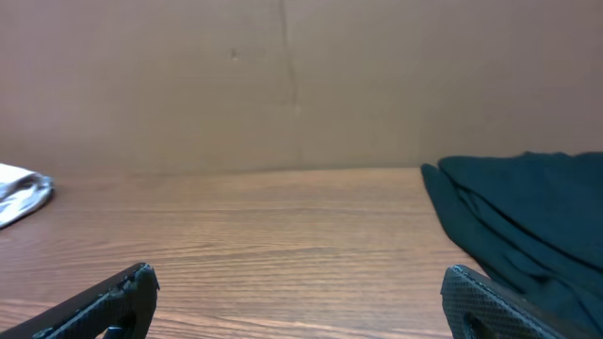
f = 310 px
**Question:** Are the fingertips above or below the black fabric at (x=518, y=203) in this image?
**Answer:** below

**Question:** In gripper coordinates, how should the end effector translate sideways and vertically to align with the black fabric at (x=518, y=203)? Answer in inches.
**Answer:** 11.8 to the right, 5.7 down

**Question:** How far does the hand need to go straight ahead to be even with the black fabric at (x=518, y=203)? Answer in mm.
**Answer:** 287

